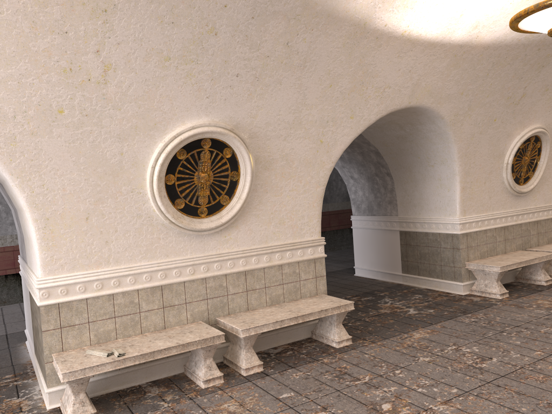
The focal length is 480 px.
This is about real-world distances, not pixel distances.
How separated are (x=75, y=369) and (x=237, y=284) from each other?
2000 mm

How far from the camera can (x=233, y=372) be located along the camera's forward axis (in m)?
5.03

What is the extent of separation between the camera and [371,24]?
496 centimetres

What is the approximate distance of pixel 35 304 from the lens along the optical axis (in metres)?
4.84

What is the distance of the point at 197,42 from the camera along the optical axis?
431cm

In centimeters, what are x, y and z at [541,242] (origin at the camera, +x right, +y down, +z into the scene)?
(487, 66, 876)

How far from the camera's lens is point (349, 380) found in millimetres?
4619

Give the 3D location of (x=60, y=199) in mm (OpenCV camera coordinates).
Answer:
(-2005, -68, 4439)

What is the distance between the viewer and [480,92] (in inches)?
266

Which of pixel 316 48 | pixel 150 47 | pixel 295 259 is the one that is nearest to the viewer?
pixel 150 47

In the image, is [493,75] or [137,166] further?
[493,75]

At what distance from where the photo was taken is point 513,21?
169 inches

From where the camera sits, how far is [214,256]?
17.5 feet

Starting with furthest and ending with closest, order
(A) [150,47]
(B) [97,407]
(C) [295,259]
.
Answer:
(C) [295,259], (B) [97,407], (A) [150,47]

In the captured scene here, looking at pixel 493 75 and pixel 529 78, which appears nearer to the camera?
pixel 493 75

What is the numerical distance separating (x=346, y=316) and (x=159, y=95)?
4.09m

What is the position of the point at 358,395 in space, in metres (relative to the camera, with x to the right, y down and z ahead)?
(0.74, 1.69, 4.29)

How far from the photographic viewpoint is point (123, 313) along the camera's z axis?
15.9ft

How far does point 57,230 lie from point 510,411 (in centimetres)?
422

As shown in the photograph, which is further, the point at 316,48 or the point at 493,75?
the point at 493,75

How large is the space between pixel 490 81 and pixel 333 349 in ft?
14.1

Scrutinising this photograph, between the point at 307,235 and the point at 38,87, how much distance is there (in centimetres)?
342

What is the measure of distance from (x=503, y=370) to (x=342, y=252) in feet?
28.0
